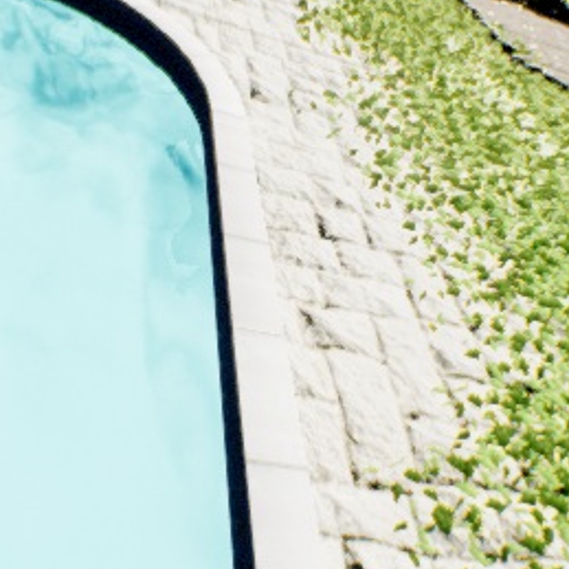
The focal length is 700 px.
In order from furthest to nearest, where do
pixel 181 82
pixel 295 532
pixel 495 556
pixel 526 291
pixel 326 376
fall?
pixel 181 82
pixel 526 291
pixel 326 376
pixel 495 556
pixel 295 532

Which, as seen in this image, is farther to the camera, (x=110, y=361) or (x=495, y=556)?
(x=110, y=361)

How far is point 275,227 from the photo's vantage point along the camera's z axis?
15.8 feet

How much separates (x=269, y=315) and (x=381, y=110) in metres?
3.74

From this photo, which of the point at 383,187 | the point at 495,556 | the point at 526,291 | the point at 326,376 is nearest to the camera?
the point at 495,556

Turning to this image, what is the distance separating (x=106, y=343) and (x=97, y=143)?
223cm

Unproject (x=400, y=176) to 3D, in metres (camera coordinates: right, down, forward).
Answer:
(1.02, -0.98, 6.17)

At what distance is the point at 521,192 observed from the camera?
6942 millimetres

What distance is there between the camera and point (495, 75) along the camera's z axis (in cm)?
969

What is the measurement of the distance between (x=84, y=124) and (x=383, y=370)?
16.7 feet

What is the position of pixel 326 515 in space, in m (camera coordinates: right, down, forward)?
(0.18, 1.01, 3.28)

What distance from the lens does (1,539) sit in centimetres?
546

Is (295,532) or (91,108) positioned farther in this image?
(91,108)

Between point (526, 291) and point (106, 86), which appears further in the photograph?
point (106, 86)

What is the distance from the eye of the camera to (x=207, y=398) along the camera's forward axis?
428cm

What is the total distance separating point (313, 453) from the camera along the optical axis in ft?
11.5

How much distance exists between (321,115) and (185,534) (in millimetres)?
3950

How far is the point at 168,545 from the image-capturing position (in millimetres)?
4465

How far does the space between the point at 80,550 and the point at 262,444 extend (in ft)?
9.83

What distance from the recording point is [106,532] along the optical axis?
19.1 feet

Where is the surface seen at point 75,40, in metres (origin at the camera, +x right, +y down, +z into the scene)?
(-2.24, -2.63, 7.25)

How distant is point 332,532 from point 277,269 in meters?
1.76

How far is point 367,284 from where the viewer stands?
4.74m
